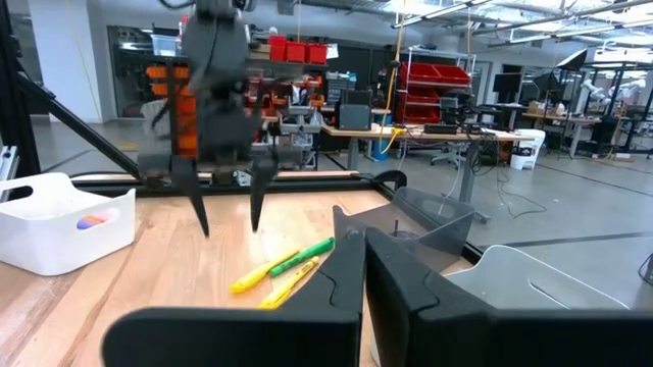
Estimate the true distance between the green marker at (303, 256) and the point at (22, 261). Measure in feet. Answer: Roughly 1.1 ft
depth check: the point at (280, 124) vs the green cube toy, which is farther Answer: Not in view
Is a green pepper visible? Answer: No
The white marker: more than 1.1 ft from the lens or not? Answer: White marker not visible
